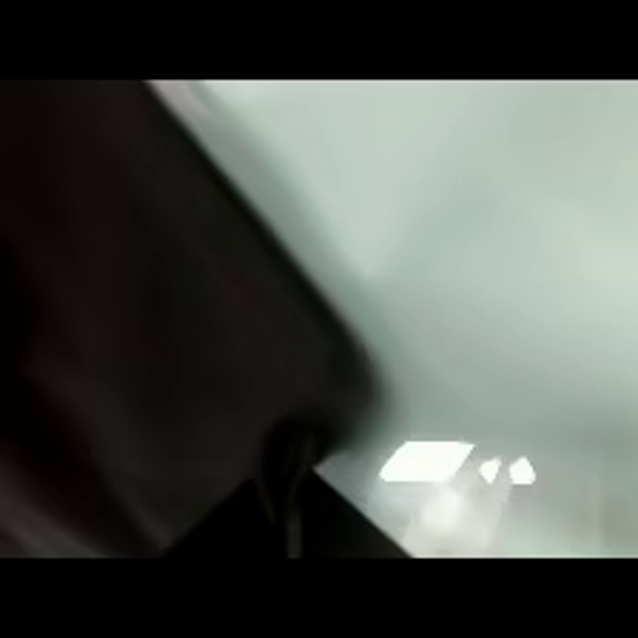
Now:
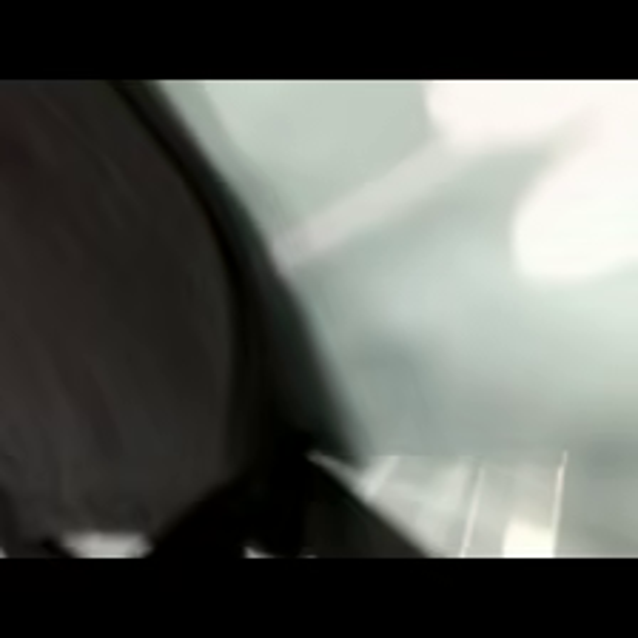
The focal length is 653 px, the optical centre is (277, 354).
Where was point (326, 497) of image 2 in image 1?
on the gripper
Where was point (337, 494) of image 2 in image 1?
on the gripper
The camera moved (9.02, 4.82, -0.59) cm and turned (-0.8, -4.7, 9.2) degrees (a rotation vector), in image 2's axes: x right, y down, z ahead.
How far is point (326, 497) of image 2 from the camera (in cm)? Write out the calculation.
Same point in image 1: it moves with the camera, so can't triangulate
Depth by eye ≈ 16.3 cm
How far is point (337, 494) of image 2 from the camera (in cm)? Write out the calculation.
Same point in image 1: it moves with the camera, so can't triangulate
Depth by eye ≈ 16.6 cm
